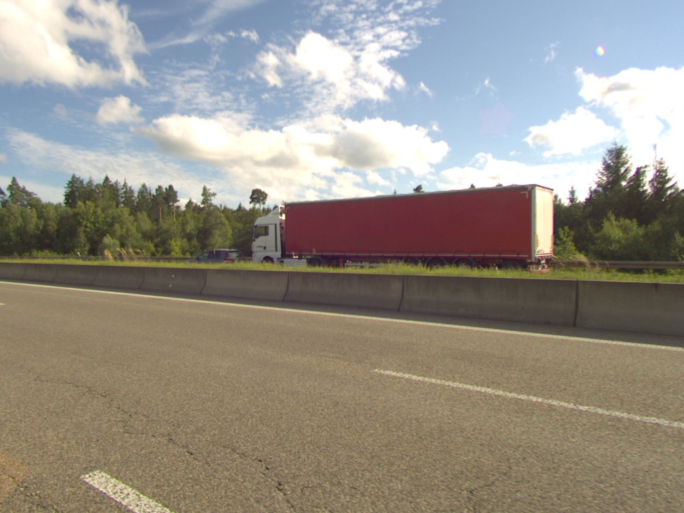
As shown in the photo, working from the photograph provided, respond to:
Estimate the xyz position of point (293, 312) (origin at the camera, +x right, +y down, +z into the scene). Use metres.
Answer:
(-1.10, 1.22, 11.43)

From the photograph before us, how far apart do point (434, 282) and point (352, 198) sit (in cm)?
1543

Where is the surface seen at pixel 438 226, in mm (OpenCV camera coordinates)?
(4330, -1319, 23318)

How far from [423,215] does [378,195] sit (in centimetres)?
273

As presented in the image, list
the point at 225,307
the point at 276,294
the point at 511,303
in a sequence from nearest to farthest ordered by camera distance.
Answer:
1. the point at 511,303
2. the point at 225,307
3. the point at 276,294

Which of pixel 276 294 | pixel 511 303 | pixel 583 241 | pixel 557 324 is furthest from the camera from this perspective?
pixel 583 241

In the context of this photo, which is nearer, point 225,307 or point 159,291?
point 225,307

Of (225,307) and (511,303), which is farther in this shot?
(225,307)

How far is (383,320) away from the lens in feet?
33.0

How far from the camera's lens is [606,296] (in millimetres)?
9147

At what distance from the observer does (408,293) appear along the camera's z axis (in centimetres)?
1138

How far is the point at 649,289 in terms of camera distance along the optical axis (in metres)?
8.81

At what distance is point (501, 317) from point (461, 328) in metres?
1.28

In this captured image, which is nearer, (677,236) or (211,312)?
(211,312)

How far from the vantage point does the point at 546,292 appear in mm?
9784

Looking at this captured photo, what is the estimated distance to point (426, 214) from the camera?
2360cm

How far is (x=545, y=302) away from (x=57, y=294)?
14611mm

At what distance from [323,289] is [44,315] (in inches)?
259

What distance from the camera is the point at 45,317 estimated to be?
34.5 ft

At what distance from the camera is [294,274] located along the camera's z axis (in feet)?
44.0

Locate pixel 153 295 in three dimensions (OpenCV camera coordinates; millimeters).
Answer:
(-6053, 1218, 15751)

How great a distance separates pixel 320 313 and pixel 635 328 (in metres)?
5.82

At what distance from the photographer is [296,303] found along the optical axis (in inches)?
512
